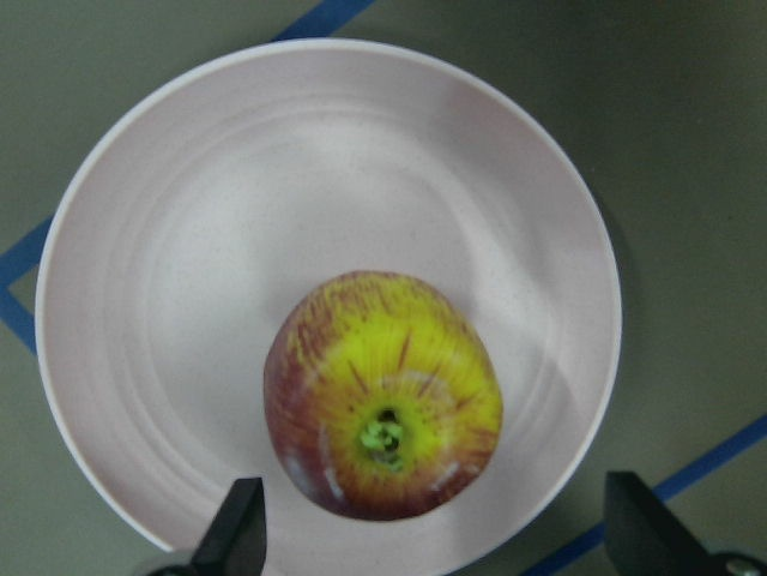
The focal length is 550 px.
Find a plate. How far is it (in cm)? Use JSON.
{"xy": [291, 165], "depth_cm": 19.7}
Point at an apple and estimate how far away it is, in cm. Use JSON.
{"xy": [385, 407], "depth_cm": 15.2}
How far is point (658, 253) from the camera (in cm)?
21.8
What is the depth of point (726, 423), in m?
0.240
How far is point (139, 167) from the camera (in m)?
0.184
